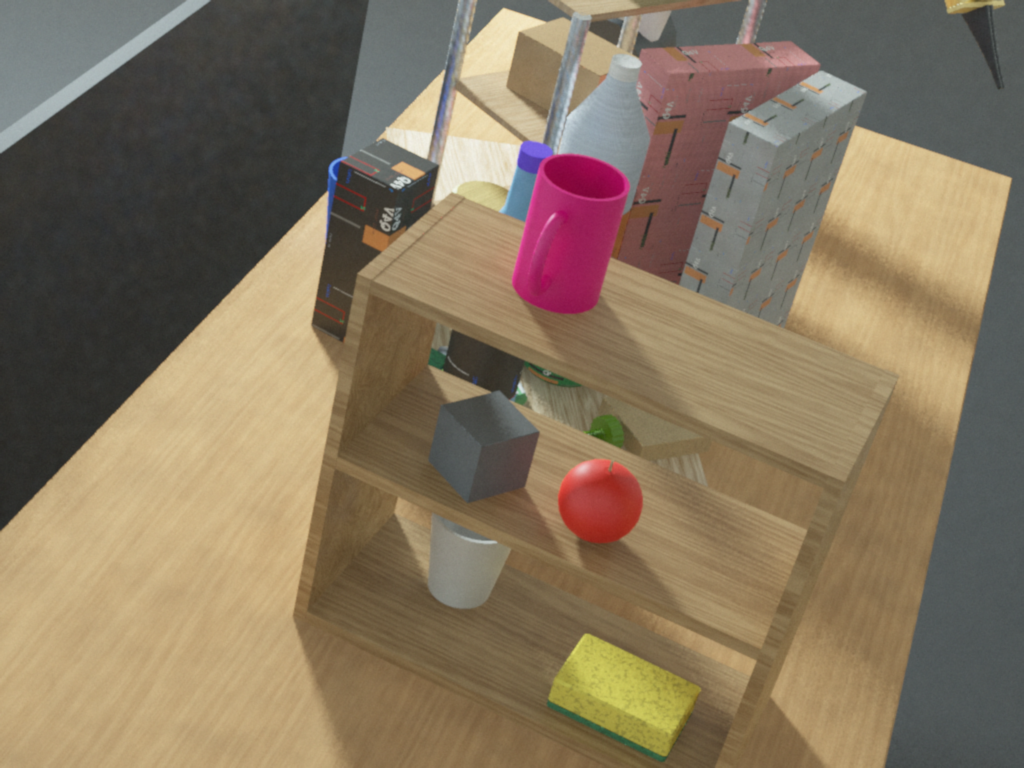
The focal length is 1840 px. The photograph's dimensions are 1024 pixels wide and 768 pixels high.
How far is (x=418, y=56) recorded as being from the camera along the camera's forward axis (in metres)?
4.30

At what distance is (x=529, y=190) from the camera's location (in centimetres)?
167.5

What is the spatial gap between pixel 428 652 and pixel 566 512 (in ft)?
0.69

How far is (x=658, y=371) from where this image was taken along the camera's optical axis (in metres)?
1.33

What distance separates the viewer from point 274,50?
2419mm

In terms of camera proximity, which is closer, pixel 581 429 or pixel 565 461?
pixel 565 461

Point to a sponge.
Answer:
(623, 697)

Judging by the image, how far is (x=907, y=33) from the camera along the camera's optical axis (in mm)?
5061

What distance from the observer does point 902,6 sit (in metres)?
5.22

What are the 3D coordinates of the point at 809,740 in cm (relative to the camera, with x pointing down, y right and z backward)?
(30.1, 25.1, -155.5)

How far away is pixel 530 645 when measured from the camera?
5.122ft

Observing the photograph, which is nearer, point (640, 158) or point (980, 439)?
point (640, 158)

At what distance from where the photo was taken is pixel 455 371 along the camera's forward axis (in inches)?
69.94

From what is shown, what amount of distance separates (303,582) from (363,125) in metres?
2.55

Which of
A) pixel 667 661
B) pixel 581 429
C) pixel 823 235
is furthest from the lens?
pixel 823 235

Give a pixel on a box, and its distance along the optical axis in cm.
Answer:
[368,222], 180.6 cm

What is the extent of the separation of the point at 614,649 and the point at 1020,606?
1.72m

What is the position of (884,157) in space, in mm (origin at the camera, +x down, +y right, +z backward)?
(-310, 510, -2524)

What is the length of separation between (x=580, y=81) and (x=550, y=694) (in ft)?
2.51
